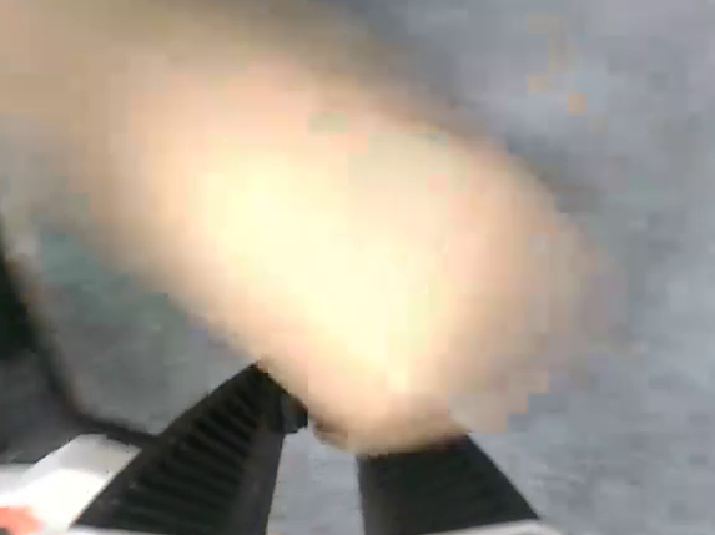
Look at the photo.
The surface at (562, 425) lies at a distance from the surface at (461, 488) of about 10.9 centimetres.
A string stretched from the surface at (36, 374) to the surface at (691, 457) would measure 22.1 centimetres.
Measured point to point, the surface at (693, 122) and the surface at (695, 284) are 4.7 centimetres apart.
